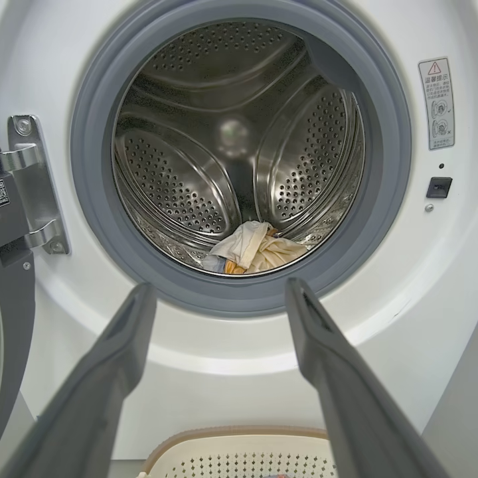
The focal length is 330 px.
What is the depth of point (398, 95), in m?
0.289
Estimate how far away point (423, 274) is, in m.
0.368
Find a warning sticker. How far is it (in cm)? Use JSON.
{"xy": [435, 75], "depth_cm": 28.5}
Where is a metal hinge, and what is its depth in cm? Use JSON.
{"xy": [25, 160], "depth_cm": 28.5}
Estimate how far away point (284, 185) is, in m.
0.683
